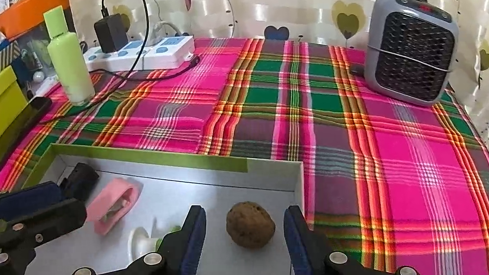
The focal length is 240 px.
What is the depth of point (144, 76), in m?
0.331
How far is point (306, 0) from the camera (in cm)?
36.3
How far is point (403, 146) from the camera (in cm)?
20.9
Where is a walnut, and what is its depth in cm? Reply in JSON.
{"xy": [250, 229], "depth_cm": 13.9}
